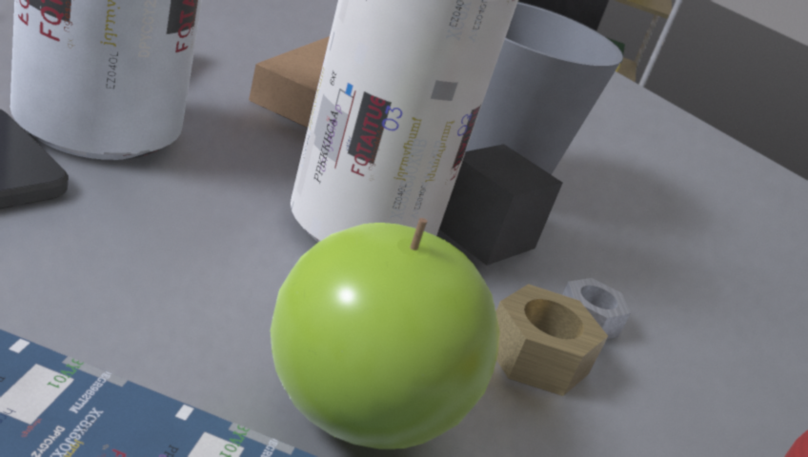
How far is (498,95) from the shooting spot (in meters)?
0.416

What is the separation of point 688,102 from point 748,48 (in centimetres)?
124.2

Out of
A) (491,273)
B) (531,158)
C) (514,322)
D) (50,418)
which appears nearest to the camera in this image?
(50,418)

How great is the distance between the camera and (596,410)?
0.323 meters

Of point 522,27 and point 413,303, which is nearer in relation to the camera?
point 413,303

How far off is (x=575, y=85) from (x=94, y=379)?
0.263 meters

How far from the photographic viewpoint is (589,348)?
12.59 inches

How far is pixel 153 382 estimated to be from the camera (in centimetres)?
27.3

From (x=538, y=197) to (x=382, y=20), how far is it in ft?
0.404

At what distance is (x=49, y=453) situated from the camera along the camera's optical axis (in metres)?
0.223

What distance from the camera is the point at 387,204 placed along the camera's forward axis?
0.345 meters

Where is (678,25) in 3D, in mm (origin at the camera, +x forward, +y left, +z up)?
(3911, -1270, 940)

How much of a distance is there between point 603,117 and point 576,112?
0.649 feet

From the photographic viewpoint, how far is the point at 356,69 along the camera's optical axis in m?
0.323

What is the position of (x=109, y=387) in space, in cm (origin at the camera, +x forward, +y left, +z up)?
(24.9, 8.7, -4.7)

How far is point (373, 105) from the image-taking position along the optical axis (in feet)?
1.066

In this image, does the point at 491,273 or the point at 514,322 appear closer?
the point at 514,322
